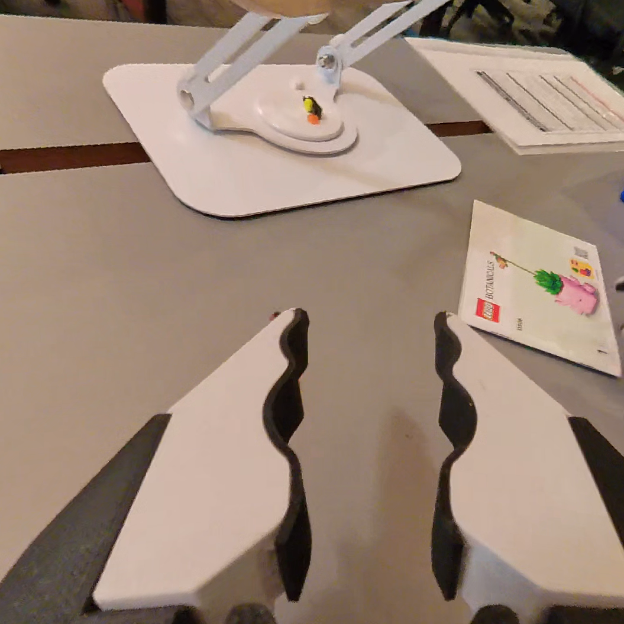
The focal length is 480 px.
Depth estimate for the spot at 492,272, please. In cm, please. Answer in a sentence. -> In this image, the depth of the spot at 492,272 is roughly 30.0 cm.
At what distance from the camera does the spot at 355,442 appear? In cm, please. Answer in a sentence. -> The estimated depth of the spot at 355,442 from the camera is 20.8 cm.
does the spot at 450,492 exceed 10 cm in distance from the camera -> no
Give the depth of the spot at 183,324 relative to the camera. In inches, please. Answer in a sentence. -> From the viewpoint of this photo, the spot at 183,324 is 9.3 in away.
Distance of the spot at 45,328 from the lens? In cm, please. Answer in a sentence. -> The spot at 45,328 appears at a camera distance of 22.3 cm.
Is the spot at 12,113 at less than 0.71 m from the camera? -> yes
